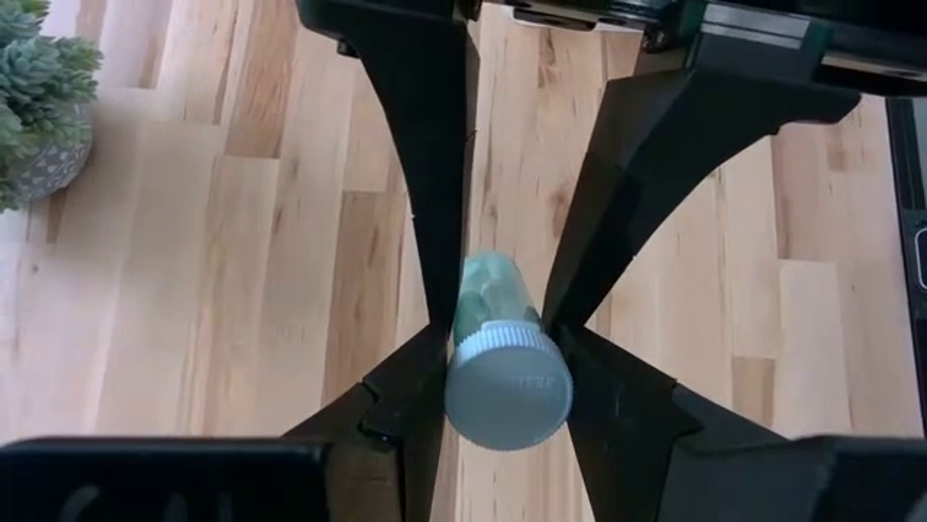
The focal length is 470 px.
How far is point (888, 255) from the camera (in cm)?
33.1
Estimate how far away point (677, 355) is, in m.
0.311
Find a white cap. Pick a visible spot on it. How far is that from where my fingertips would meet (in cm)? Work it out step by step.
Where the fingertips would meet: pixel (510, 347), depth ~ 11.0 cm
White cap: pixel (510, 382), depth ~ 8.9 cm
Ahead = object depth - fingertip depth = 8.9 - 11.0 = -2.1 cm
Right of the fingertips ~ -0.2 cm
Down from the fingertips ~ 0.3 cm
Total distance = sqrt(ahead**2 + right**2 + down**2) = sqrt((-2.1)**2 + (-0.2)**2 + 0.3**2) = 2.1 cm
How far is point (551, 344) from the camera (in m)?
0.092
